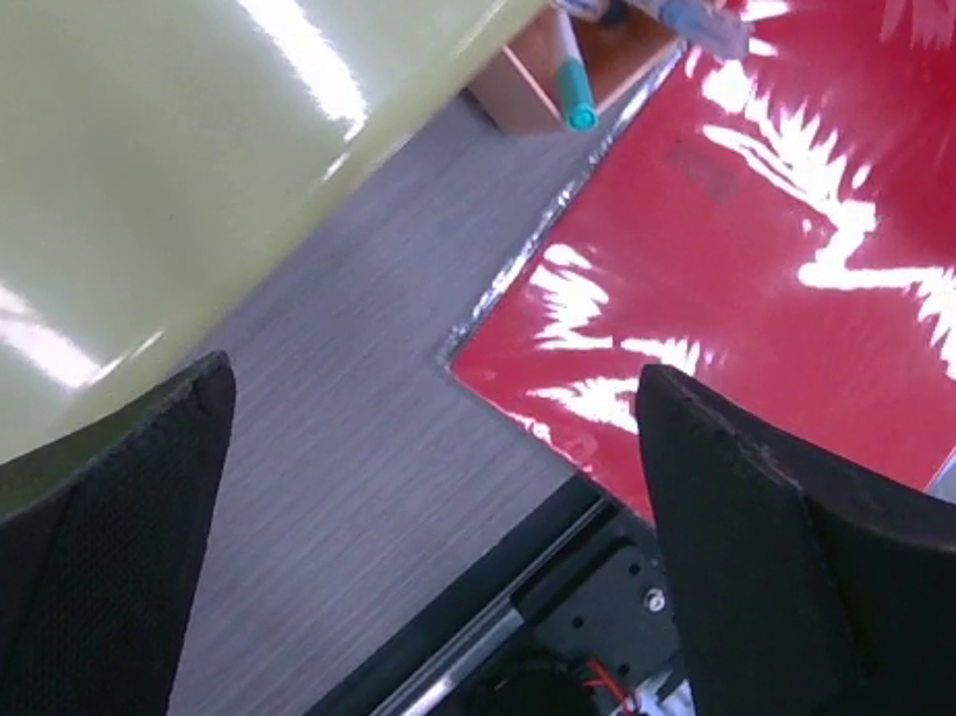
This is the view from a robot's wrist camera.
[request] If the hand keeps moving straight where it points, how far until the fingertips are level with the red notebook in centimeters?
[reply] 19.8 cm.
[request] How far does the red notebook sit to either side of the jaws in centimeters?
[reply] 19.9 cm to the right.
[request] how much further forward from the fingertips to the marker at (710, 27)
(in centimeters)
[reply] 16.8 cm.
[request] What left-right shift would put the TCP in line with the marker at (710, 27) in centimeters?
[reply] 9.3 cm to the right.
